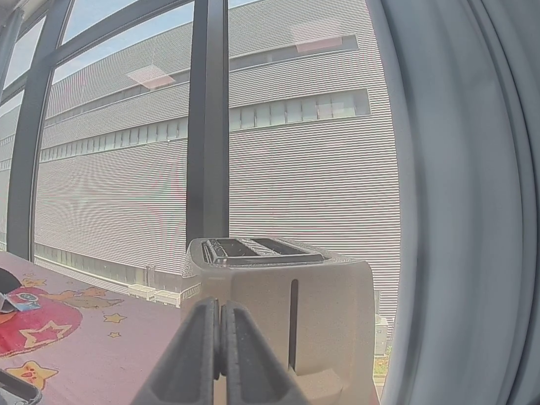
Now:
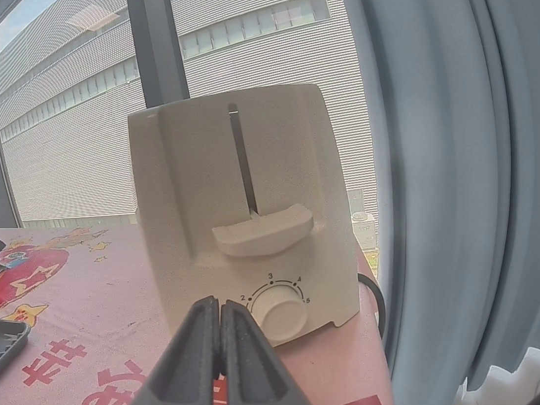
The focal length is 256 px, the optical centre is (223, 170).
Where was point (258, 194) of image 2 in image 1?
[297, 356]
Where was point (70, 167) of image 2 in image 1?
[94, 208]
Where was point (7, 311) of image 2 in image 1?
[15, 362]
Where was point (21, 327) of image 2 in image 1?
[31, 391]
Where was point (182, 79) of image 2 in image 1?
[221, 152]
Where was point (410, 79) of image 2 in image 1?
[446, 194]
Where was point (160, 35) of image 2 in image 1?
[208, 106]
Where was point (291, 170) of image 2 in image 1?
[331, 336]
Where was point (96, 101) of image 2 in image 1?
[134, 153]
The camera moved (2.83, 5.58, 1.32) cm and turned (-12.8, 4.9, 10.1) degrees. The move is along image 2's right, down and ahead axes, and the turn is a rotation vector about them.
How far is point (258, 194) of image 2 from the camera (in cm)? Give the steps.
Match in image 1: (297, 356)
Lens distortion: too large to triangulate
Depth ~ 13.5 cm
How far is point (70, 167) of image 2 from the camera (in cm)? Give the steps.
Match in image 1: (94, 208)
Lens distortion: too large to triangulate
Depth ~ 103.4 cm
